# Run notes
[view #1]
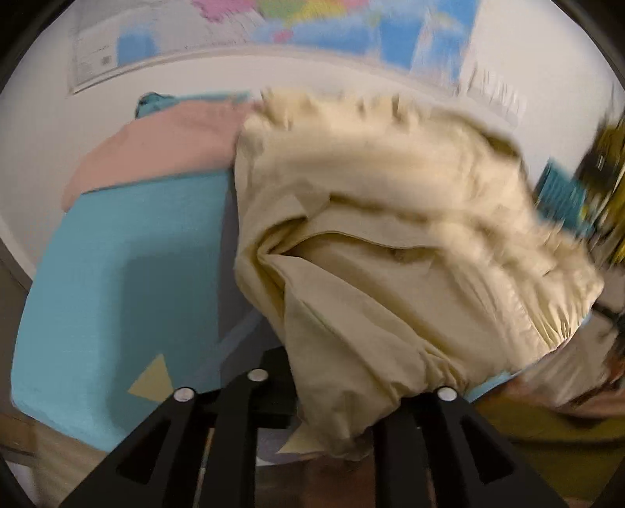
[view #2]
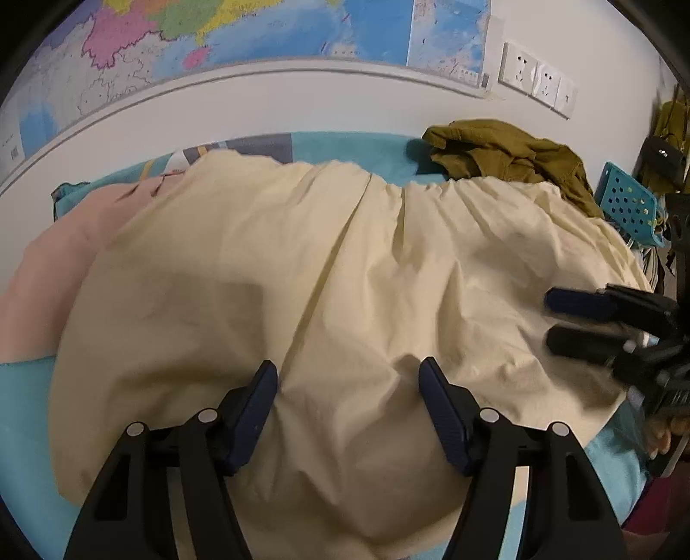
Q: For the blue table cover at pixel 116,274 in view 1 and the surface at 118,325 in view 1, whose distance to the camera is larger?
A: blue table cover at pixel 116,274 in view 1
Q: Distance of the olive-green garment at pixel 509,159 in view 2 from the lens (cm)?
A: 28.0
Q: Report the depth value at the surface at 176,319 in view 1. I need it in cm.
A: 15.4
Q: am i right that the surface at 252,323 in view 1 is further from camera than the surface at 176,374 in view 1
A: Yes.
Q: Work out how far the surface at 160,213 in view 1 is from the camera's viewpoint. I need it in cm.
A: 21.1
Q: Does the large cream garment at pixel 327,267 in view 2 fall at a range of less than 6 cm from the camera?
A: No.
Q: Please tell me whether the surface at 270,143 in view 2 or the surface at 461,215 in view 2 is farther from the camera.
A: surface at 270,143 in view 2
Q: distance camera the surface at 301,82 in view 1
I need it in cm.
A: 41.6
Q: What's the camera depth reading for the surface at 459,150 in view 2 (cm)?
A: 30.9
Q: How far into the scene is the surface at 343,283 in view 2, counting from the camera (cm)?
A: 13.2
